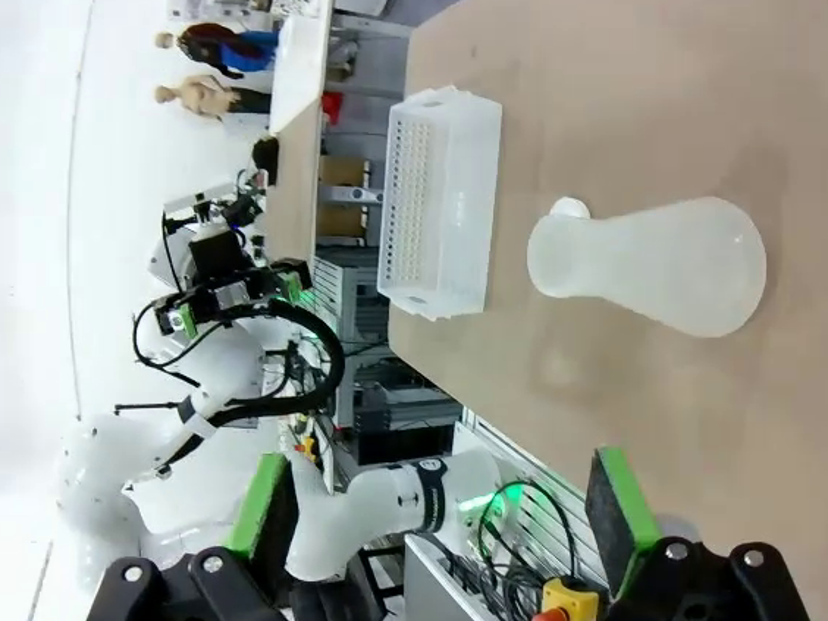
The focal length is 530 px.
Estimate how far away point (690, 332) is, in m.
0.356
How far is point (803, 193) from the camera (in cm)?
29.1
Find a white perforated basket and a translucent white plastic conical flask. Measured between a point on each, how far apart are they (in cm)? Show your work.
White perforated basket: at (423, 240), depth ≈ 81.0 cm
Translucent white plastic conical flask: at (683, 264), depth ≈ 29.8 cm
Offset across the image ≈ 18.2 cm
Depth offset = 81.0 − 29.8 = 51.2 cm
Total distance = √(offset across the image² + depth offset²) = √(18.2² + 51.2²) = 54.3 cm
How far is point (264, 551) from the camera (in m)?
0.104
